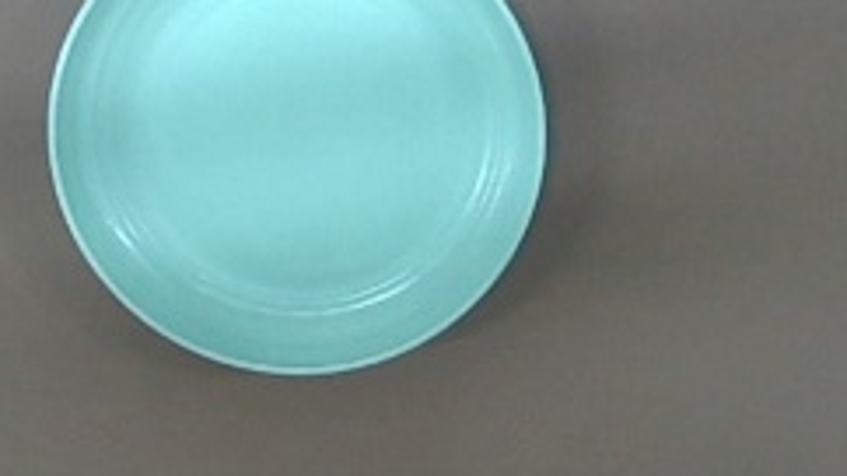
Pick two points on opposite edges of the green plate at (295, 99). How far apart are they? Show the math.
Physical size ≈ 19.8 cm
Edge pixels: (50, 133), (544, 133)
Size in the image = 544 - 50 = 494 px
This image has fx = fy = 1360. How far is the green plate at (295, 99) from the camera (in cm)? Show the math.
Depth = focal length × physical size / size in the image = 1360 × 19.8 / 494 = 54.5 cm
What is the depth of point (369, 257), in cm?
56.8
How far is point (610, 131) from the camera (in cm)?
56.2
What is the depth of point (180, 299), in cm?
56.5
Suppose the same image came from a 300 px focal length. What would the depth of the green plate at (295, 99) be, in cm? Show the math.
Depth = focal length × physical size / size in the image = 300 × 19.8 / 494 = 12.0 cm
